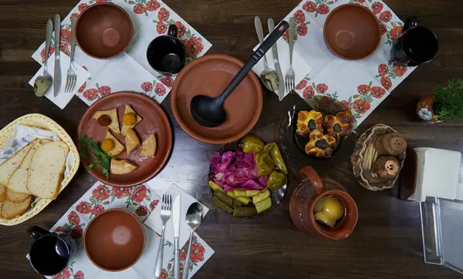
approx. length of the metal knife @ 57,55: 21.3 cm
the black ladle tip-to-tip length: 32.6 cm
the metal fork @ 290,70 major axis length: 18.9 cm
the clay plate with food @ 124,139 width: 23.9 cm
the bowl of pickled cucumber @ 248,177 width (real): 19.9 cm
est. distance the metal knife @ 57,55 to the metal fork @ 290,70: 59.9 cm
